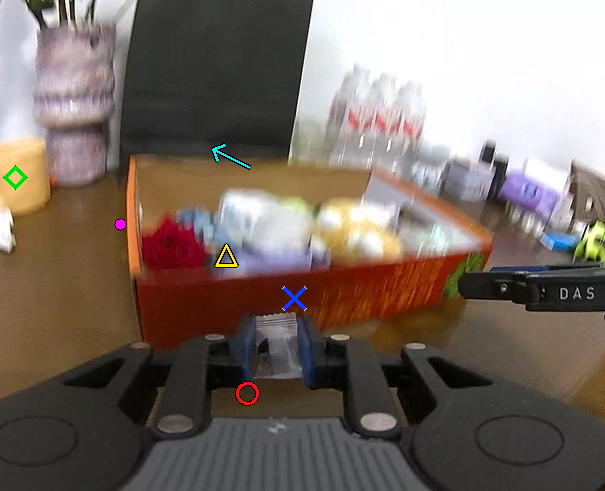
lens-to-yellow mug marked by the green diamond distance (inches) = 12.0
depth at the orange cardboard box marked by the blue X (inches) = 8.7
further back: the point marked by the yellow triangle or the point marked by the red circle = point marked by the yellow triangle
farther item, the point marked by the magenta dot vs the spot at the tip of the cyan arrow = spot at the tip of the cyan arrow
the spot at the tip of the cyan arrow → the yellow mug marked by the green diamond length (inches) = 11.1
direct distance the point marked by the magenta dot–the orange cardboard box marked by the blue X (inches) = 9.8
